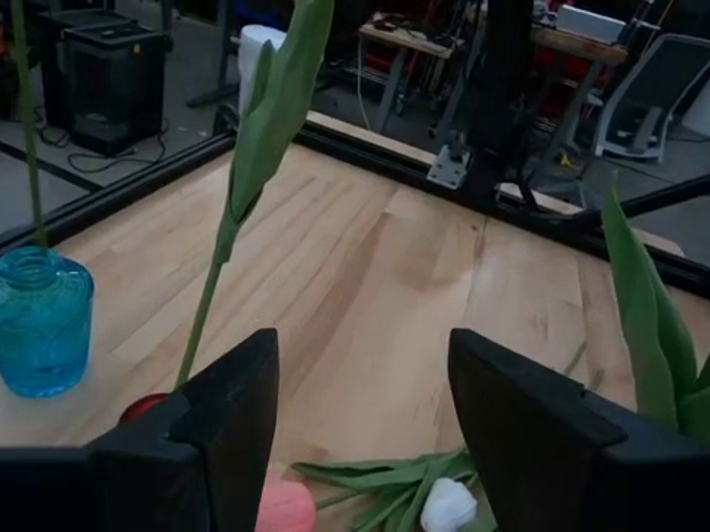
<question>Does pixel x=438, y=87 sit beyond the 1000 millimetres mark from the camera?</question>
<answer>Yes</answer>
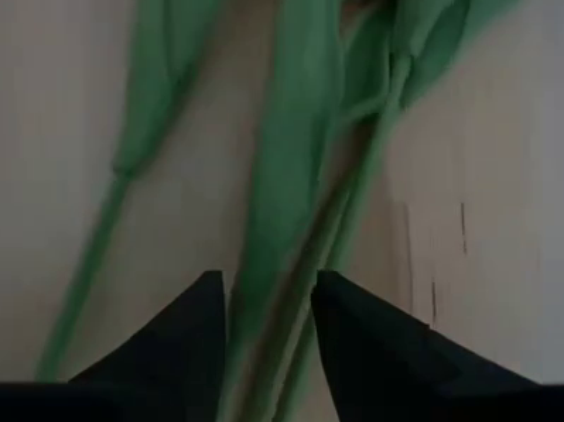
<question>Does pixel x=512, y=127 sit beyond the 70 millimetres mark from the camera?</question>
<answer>Yes</answer>
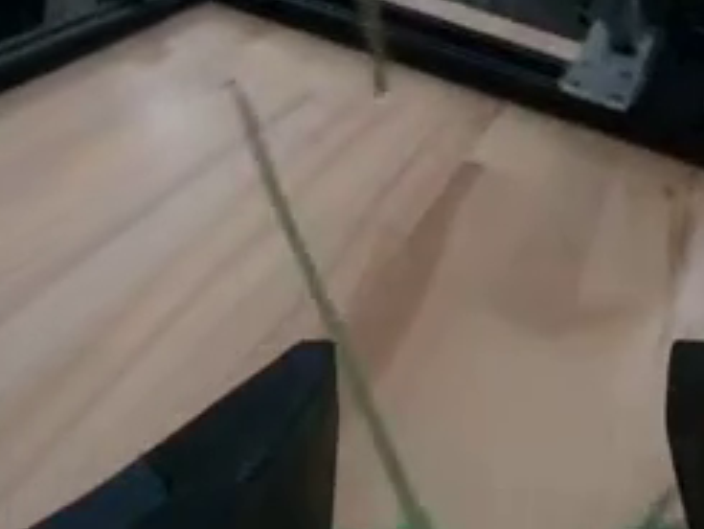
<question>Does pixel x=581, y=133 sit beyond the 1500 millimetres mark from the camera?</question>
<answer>No</answer>
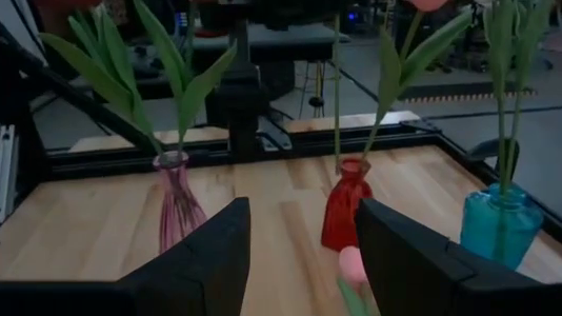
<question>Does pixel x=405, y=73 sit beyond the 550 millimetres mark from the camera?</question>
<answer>No</answer>
